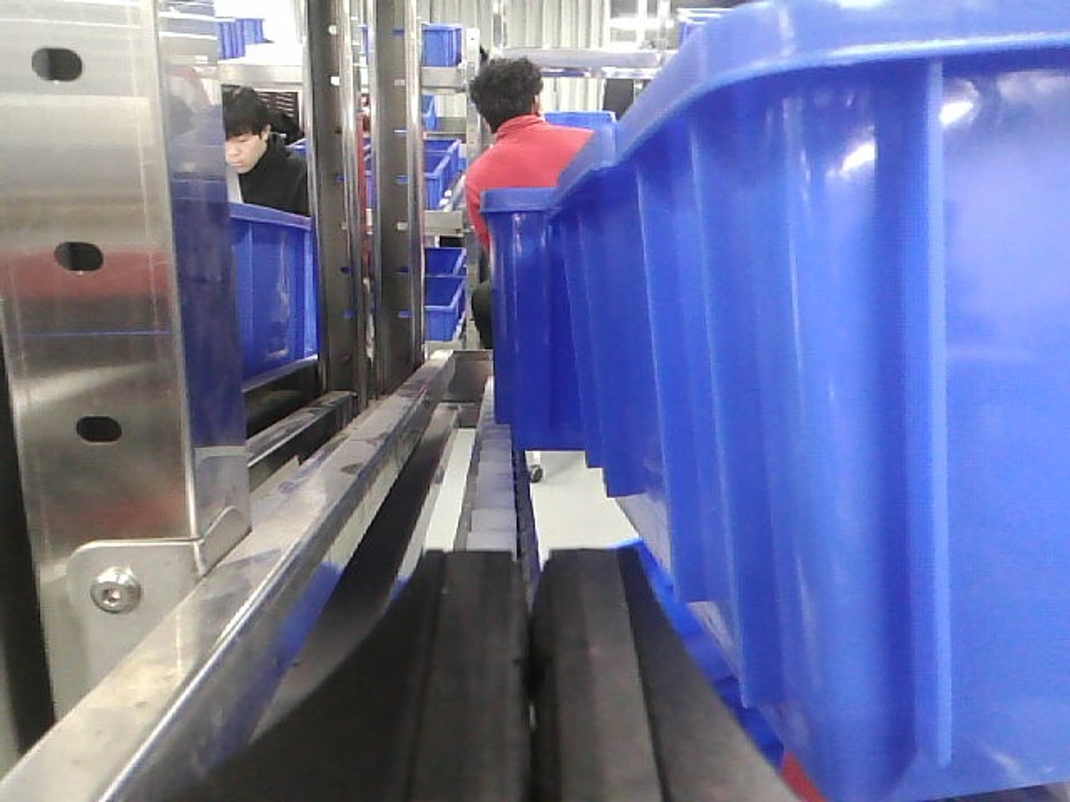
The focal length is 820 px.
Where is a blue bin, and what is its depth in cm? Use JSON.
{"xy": [537, 393], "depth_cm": 55.7}
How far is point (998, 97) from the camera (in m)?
0.155
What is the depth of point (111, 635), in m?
0.260
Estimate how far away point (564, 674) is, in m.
0.083
